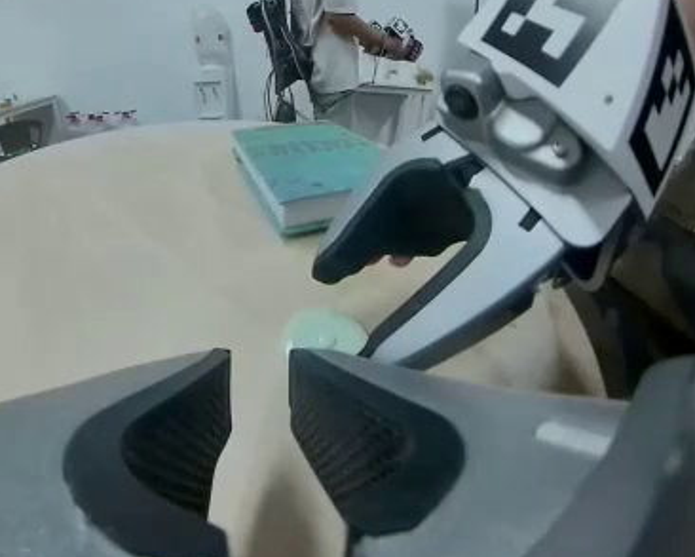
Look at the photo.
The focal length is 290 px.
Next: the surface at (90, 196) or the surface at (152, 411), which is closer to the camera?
the surface at (152, 411)
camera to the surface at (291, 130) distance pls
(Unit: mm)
about 386 mm
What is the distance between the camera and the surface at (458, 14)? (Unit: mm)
about 1821 mm
